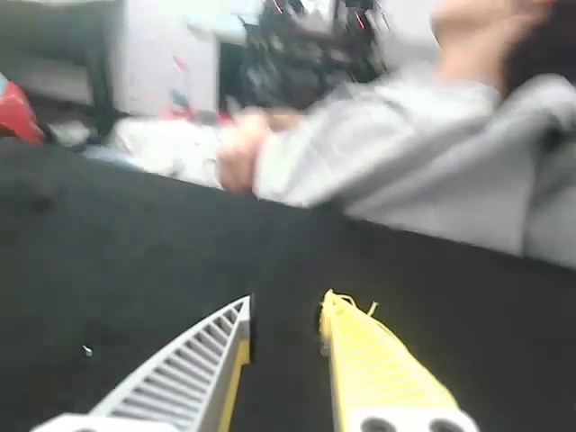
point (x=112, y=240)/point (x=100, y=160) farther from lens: point (x=100, y=160)
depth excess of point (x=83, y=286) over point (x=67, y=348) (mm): 47
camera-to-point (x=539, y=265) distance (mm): 440
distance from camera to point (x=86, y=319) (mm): 308
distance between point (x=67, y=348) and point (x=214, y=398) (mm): 240
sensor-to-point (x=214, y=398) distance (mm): 92
